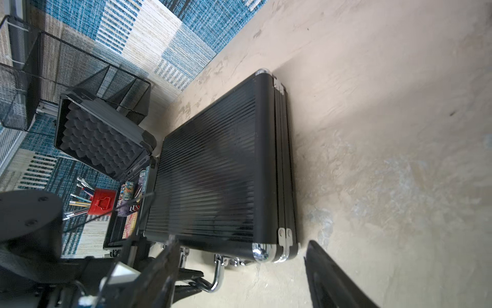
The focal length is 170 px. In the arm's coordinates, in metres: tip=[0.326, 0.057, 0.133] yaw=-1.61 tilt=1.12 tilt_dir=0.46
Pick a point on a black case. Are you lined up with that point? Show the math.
Black case: pixel (207, 165)
Where the gripper would land if lowered straight down: (329, 248)
Offset right in the picture: about -0.134 m
Offset up in the picture: about 0.102 m
Picture right, in the arm's axes = (cos(yaw), sin(yaw)) = (cos(-1.61), sin(-1.61)) = (-0.039, -0.999)
Picture up, in the arm's axes = (-sin(yaw), cos(yaw)) = (0.999, -0.039)
Move = offset right * picture right + offset up * picture up = -0.134 * (-0.039, -0.999) + 0.102 * (0.999, -0.039) = (0.107, 0.130) m
New position = tip + move = (0.326, 0.057) + (0.107, 0.130) = (0.433, 0.187) m
Length of the move = sqrt(0.107^2 + 0.130^2) = 0.168 m
Lined up (within 0.02 m)? 0.168 >= 0.02, so no
